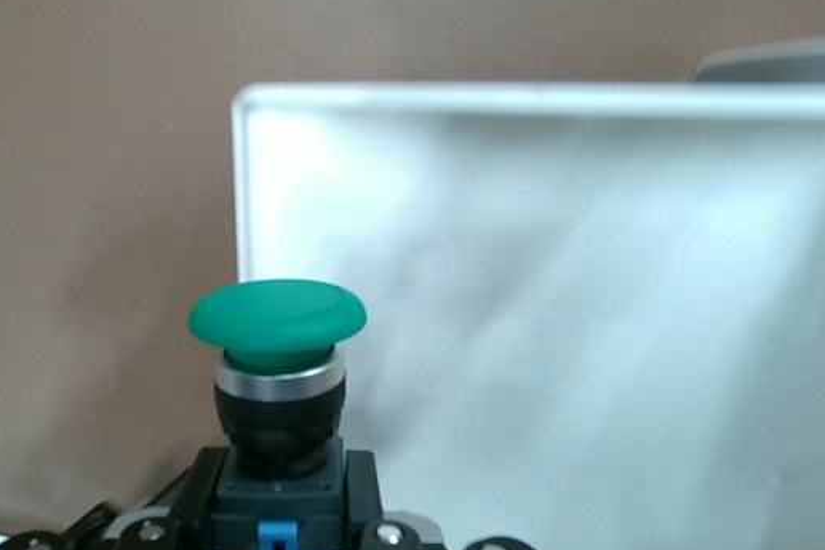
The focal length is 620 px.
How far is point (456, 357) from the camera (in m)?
0.244
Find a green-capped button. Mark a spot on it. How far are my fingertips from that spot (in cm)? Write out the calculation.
Where the fingertips would meet: at (289, 488), depth ≈ 16.4 cm
Green-capped button: at (274, 325), depth ≈ 12.4 cm
Ahead = object depth − fingertip depth = 12.4 − 16.4 = -4.0 cm
Right of the fingertips ≈ 0.0 cm
Down from the fingertips ≈ -4.7 cm
Distance = √(ahead² + right² + down²) = √((-4.0)² + 0.0² + (-4.7)²) = 6.2 cm
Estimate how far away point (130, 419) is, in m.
0.340
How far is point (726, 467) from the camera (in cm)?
24.0
